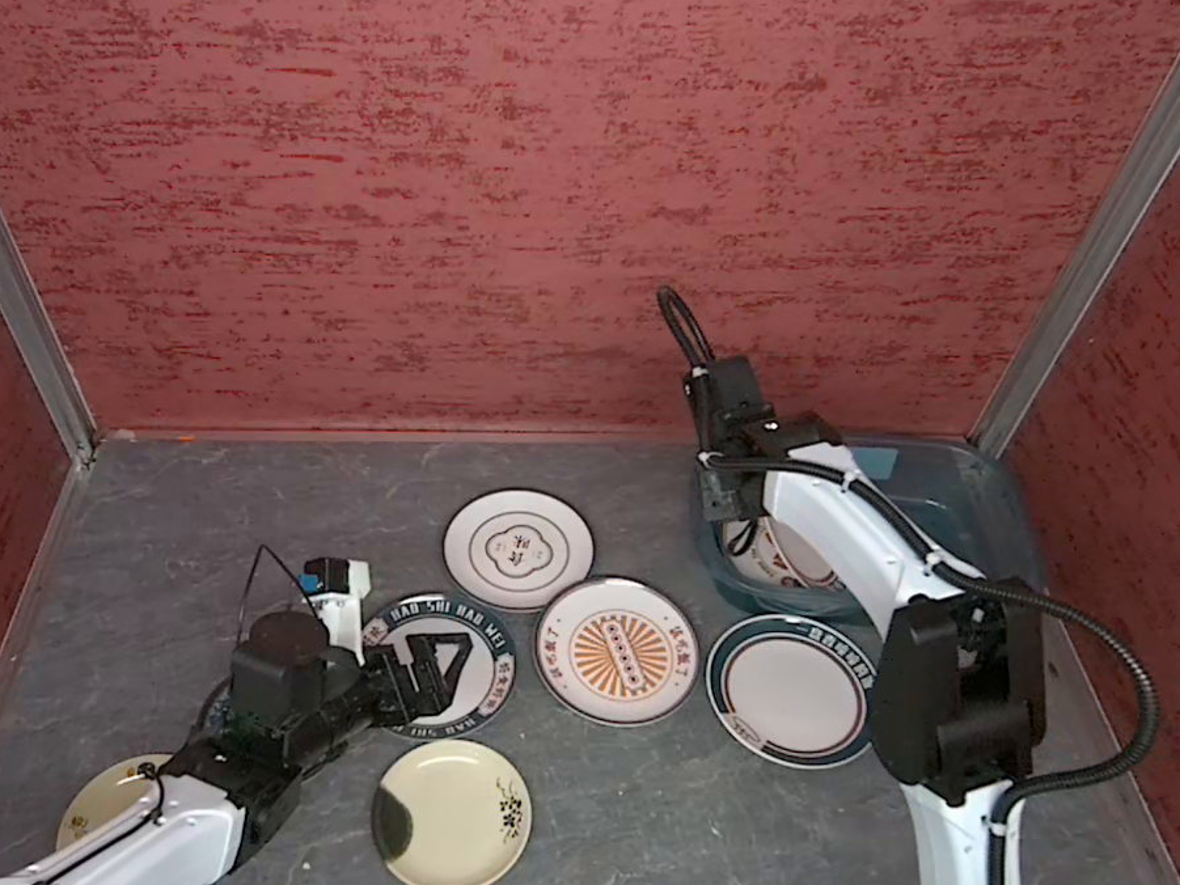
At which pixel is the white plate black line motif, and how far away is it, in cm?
(517, 546), 112.6 cm
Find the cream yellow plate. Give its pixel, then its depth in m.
(473, 812), 0.917 m
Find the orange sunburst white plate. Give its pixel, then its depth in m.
(608, 646), 1.036 m
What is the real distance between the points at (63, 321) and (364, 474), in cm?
40.5
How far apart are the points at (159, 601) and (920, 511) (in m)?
0.92
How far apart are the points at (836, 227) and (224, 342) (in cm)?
72.6
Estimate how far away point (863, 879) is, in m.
0.89
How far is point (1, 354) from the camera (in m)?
1.10
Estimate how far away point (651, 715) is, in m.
0.97
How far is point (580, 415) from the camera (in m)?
1.26
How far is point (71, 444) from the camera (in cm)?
126.0
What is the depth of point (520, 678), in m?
1.00
